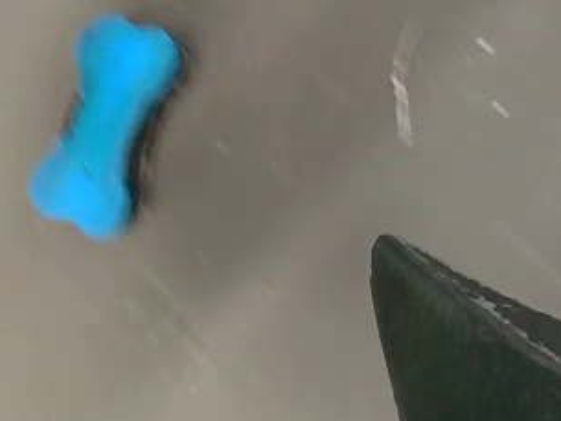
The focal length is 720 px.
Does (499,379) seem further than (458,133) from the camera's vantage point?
No

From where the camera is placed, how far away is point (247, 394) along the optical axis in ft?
0.848

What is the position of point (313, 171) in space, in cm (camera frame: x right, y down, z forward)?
(1.1, -1.4, 25.1)

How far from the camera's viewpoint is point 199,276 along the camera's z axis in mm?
257

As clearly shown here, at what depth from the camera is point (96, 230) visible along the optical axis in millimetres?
237

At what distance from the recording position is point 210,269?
0.841ft

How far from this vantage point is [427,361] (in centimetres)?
11.9

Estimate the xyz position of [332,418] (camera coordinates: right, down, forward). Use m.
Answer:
(0.017, 0.070, 0.256)

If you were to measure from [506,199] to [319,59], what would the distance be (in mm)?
76

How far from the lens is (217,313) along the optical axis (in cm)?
25.7

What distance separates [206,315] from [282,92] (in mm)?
82

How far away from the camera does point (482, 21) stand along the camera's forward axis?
0.797 ft

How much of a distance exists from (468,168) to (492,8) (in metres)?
0.053

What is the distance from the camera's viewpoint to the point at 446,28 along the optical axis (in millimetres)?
244

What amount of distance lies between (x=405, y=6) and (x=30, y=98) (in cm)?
13.8

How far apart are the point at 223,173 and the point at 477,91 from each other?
88 millimetres

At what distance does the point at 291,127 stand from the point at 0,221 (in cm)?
11.4

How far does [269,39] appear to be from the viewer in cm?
24.9

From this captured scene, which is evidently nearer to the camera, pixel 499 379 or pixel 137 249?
pixel 499 379

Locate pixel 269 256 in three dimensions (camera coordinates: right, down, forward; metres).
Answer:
(-0.004, 0.016, 0.254)

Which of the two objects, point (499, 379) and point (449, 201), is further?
point (449, 201)
